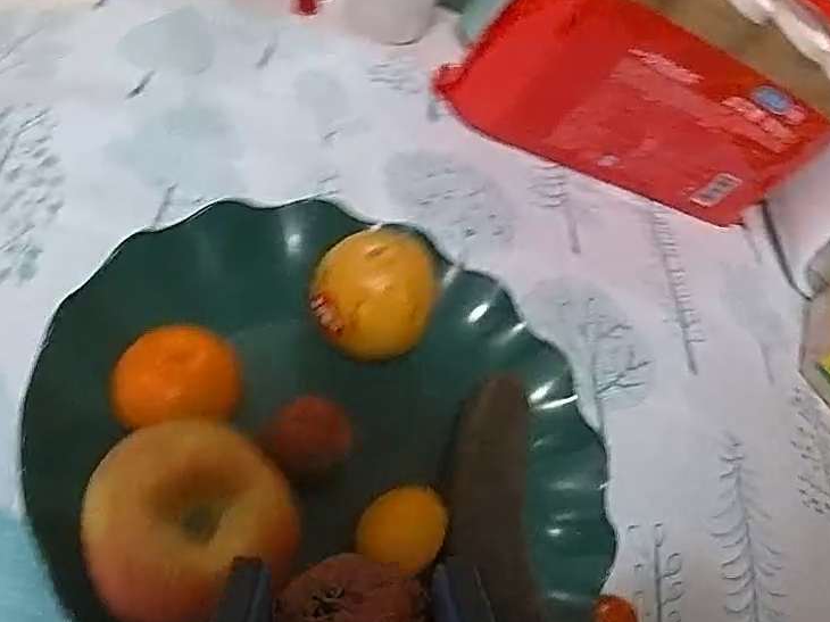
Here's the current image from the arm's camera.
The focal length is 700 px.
Making a two-panel strip of the yellow fruit near (x=373, y=288) and the orange near (x=176, y=370) arranged as they are in the photo, which panel goes on the left, the yellow fruit near (x=373, y=288) or the orange near (x=176, y=370)? Answer: The orange
Which vertical edge of the picture, left or right, is nearest to the dark green plate near (x=233, y=267)? Answer: Left
If a visual-servo error is the yellow fruit near (x=373, y=288)'s pixel position minus the orange near (x=176, y=370)'s, does the x part of that error point right or left? Answer: Right
